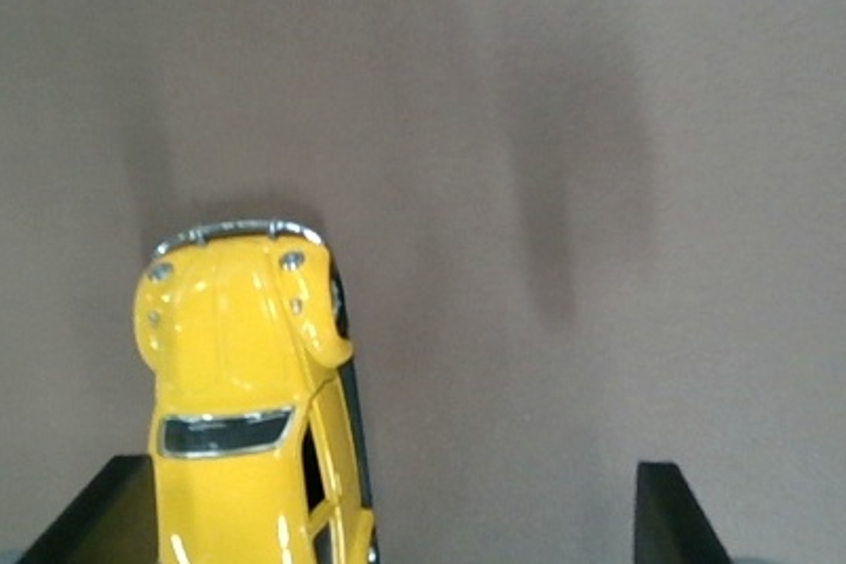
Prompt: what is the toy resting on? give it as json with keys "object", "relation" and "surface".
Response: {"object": "toy", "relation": "on", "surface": "plain grey surface"}

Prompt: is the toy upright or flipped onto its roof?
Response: upright

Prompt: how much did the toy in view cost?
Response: i can't tell its price from the photo.

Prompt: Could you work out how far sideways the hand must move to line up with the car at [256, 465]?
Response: 0.030 m to the left.

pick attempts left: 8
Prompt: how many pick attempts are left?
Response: 8 attempts

